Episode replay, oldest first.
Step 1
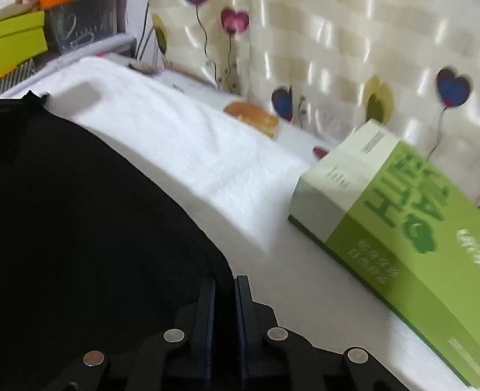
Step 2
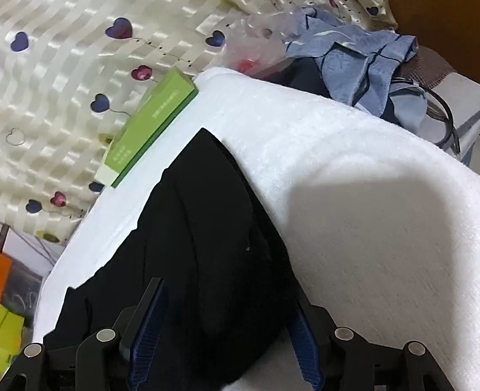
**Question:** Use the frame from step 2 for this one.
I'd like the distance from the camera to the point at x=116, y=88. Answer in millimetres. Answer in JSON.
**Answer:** {"answer_mm": 512}

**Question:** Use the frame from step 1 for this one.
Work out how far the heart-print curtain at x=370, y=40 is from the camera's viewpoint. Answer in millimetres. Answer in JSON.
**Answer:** {"answer_mm": 236}

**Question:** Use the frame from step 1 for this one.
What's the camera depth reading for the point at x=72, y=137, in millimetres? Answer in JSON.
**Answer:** {"answer_mm": 213}

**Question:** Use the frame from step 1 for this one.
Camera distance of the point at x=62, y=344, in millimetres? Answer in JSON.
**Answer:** {"answer_mm": 99}

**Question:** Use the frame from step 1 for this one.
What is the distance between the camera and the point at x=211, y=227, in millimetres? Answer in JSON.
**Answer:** {"answer_mm": 183}

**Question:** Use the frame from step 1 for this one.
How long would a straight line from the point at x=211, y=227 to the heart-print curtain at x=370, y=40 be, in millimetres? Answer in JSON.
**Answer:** {"answer_mm": 275}

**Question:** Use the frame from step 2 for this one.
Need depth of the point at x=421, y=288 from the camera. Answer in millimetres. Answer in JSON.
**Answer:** {"answer_mm": 82}

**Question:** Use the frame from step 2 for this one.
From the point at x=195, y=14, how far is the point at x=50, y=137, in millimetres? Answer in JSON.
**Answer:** {"answer_mm": 457}

